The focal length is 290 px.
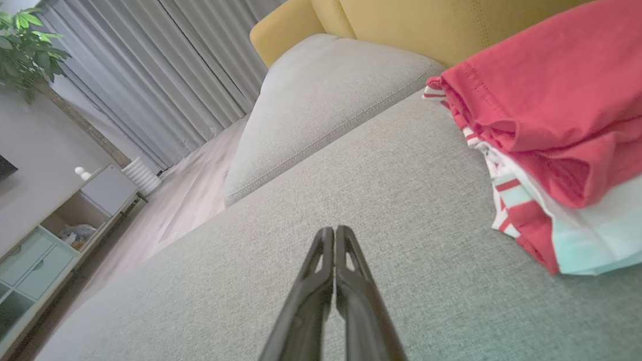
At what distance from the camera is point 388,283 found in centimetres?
16.5

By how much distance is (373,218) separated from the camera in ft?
0.703

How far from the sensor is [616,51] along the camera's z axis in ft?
0.464

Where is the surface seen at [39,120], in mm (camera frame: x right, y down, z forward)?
(-2609, -563, 2703)

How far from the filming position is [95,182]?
2.457m

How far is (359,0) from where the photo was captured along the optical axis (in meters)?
1.053

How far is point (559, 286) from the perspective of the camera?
0.119m

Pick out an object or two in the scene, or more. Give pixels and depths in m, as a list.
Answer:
- garment (569, 115): 0.133 m
- cabinet (30, 254): 1.740 m

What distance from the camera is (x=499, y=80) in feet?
0.569

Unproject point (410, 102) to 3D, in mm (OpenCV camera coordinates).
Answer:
(115, -99, 374)

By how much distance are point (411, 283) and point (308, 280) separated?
103 mm

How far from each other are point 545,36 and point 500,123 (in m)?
0.068

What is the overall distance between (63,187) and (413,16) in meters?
3.123

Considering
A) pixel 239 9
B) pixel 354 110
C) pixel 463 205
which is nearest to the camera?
pixel 463 205

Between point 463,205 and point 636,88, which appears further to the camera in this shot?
point 463,205

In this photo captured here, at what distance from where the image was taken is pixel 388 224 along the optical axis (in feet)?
0.658

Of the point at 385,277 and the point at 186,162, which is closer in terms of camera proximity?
the point at 385,277

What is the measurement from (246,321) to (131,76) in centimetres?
402.4
